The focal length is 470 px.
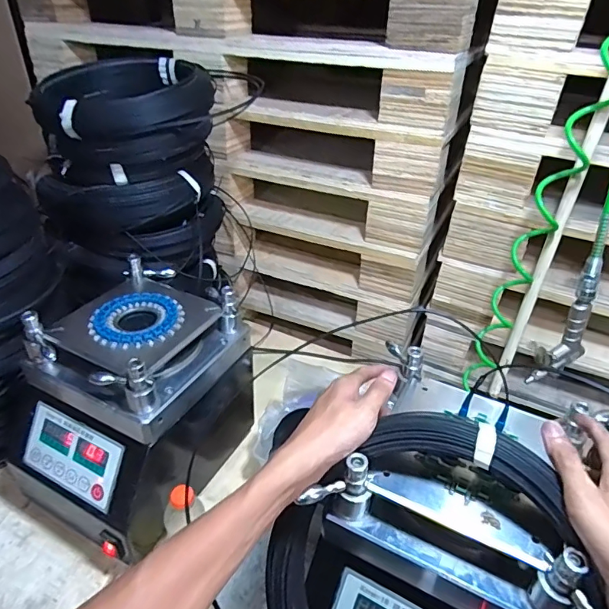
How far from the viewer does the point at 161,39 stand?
994mm

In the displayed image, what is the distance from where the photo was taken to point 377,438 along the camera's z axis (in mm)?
424

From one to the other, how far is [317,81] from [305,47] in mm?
168

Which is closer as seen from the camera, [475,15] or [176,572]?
[176,572]

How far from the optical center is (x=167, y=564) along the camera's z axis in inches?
12.99

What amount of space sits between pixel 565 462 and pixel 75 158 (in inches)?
33.04

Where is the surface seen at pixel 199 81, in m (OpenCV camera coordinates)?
(-0.188, -0.402, 0.837)

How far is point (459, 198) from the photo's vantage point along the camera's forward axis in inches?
32.92

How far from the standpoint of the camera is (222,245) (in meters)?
1.161

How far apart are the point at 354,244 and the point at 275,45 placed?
1.349 ft

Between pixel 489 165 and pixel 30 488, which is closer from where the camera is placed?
pixel 30 488

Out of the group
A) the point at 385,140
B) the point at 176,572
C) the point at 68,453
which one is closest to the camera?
the point at 176,572

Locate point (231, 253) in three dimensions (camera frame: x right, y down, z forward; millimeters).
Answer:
(-186, -129, 1176)

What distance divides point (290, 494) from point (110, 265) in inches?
26.18

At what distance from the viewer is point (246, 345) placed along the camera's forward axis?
68.7 cm

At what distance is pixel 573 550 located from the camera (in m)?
0.349

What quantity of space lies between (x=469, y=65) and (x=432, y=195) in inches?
9.26

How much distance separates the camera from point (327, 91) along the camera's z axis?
101.7 cm

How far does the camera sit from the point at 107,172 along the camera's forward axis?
32.17 inches

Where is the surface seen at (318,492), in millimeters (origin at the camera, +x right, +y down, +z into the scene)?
(13, 169, 418)

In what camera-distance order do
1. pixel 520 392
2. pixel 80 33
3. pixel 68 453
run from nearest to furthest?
pixel 68 453 → pixel 520 392 → pixel 80 33

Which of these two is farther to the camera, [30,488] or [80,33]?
[80,33]

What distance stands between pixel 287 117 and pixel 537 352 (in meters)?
0.630
